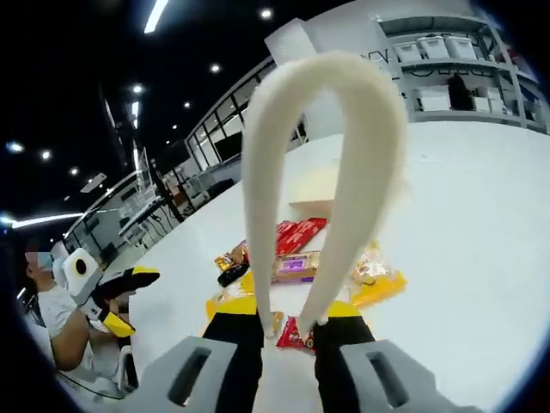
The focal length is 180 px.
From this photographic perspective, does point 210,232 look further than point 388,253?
Yes

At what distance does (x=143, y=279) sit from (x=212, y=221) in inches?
11.25

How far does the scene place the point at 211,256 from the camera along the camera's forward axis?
30.1cm

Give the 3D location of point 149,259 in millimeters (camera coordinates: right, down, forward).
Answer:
(-422, 136, 434)

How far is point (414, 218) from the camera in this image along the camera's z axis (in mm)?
183

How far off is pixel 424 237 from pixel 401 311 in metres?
0.090

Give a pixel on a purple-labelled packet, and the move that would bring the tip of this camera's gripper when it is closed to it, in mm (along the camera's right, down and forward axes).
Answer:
(297,267), offset (1, -3, 51)

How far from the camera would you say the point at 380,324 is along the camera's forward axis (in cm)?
10.6

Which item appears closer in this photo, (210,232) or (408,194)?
(408,194)

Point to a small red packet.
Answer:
(297, 337)

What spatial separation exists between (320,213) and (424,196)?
0.165 m

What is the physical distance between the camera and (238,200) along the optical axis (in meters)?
0.544

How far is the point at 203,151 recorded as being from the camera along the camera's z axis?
477.5cm

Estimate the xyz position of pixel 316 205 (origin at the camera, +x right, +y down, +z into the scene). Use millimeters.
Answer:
(46, -15, 261)

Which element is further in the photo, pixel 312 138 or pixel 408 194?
pixel 312 138

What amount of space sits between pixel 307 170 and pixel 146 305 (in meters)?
0.531

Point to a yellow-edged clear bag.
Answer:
(374, 275)

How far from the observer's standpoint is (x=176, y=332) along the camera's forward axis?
0.537 feet

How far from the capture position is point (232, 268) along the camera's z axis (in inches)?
9.05

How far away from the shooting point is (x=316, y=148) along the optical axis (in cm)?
81.0
